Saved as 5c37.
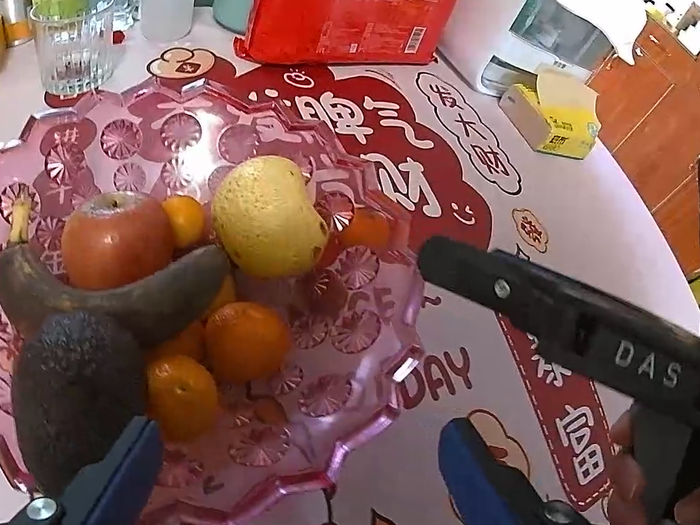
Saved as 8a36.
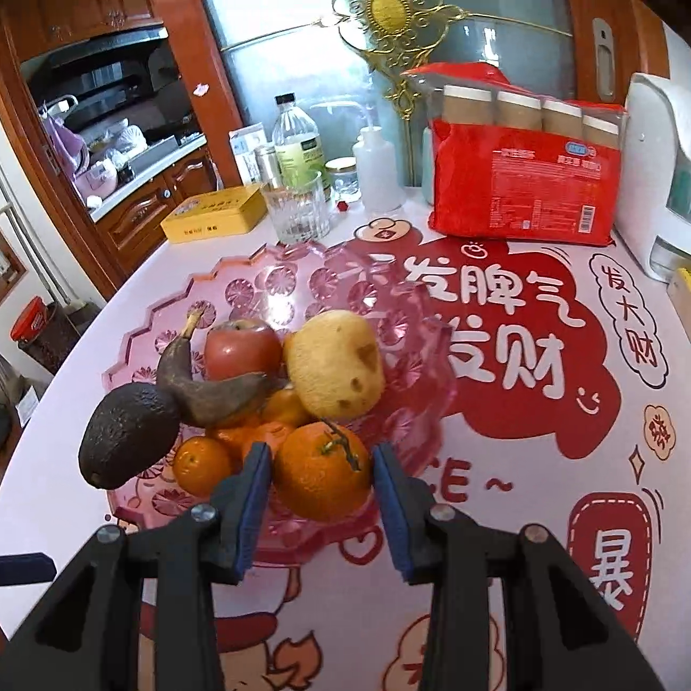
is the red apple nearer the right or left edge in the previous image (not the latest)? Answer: Left
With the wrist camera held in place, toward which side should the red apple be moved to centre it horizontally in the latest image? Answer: Right
